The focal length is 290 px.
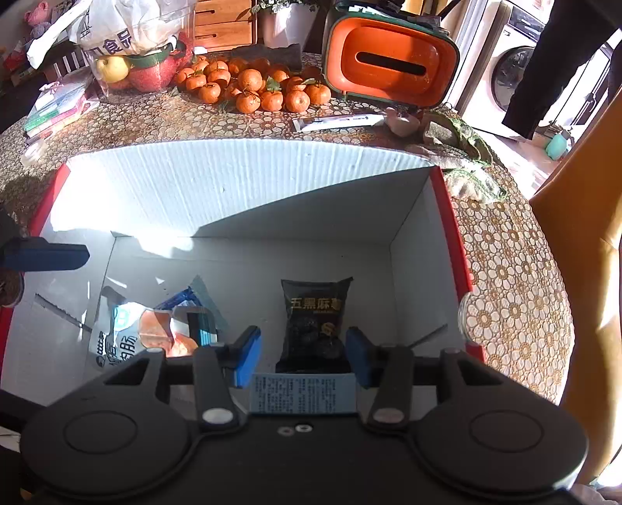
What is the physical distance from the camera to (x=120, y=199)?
7.94 inches

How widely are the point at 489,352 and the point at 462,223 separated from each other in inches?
5.81

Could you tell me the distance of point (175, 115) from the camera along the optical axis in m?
0.352

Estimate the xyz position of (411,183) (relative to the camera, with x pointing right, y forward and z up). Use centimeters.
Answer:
(7.5, 19.0, 5.7)

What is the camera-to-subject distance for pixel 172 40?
0.323 m

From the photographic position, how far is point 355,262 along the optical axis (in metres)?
0.254

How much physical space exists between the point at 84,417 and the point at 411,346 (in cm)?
20.2

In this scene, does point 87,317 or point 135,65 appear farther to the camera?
point 135,65

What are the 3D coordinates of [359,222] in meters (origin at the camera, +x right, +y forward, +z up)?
(0.045, 0.233, 0.035)

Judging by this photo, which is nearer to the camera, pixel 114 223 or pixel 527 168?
pixel 114 223

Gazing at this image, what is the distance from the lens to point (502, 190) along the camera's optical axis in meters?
0.325

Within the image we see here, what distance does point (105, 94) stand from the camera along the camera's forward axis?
1.250 ft

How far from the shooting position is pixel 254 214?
228 millimetres

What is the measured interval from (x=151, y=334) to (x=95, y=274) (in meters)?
0.093

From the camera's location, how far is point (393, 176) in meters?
0.186

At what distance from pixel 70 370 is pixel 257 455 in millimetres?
223

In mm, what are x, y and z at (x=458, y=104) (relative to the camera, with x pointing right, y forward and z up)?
(833, 1232, 874)

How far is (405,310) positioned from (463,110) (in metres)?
1.544

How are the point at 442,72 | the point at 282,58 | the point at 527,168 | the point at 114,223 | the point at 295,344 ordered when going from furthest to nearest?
1. the point at 527,168
2. the point at 282,58
3. the point at 442,72
4. the point at 114,223
5. the point at 295,344

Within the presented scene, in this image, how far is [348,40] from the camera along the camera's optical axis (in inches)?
11.63

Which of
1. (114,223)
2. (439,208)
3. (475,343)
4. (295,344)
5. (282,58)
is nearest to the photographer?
(475,343)

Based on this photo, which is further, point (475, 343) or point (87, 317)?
point (87, 317)

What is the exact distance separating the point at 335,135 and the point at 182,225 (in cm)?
22.4
